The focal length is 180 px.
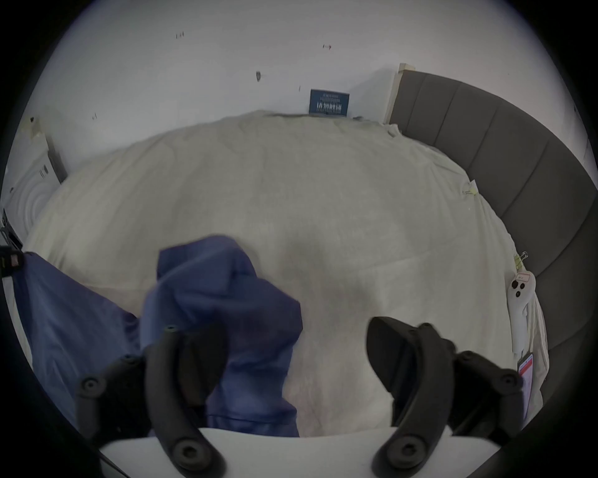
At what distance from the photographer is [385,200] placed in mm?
235

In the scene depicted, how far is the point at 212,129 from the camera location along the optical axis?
45.1 centimetres

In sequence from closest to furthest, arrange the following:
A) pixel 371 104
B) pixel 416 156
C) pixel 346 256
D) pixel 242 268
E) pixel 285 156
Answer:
1. pixel 242 268
2. pixel 346 256
3. pixel 285 156
4. pixel 416 156
5. pixel 371 104

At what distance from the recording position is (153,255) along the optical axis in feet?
0.532

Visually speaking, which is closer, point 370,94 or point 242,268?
point 242,268

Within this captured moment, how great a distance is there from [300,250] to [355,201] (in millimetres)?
111

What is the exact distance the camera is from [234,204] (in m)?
0.217

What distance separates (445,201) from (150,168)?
623 millimetres

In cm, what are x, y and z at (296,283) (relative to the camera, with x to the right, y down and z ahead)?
(-0.3, 4.0, 15.9)

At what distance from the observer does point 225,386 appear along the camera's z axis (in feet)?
0.311

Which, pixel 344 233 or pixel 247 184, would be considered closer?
pixel 344 233

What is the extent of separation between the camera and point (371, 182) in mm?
262

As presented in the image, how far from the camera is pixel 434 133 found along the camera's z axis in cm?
37.5

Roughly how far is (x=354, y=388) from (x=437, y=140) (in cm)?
62.1

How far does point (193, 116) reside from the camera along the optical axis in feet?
1.891

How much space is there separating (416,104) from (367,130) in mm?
247

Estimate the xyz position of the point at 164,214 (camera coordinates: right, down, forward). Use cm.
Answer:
(-19.0, -3.5, 20.2)

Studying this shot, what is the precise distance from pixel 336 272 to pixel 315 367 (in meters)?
0.089

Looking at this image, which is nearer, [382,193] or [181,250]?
[181,250]

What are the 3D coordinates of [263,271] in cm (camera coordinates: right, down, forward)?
(-3.4, 3.0, 16.4)

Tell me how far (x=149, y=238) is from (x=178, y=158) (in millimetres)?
246

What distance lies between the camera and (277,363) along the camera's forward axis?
0.116 meters

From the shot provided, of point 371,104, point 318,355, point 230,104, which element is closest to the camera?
point 318,355
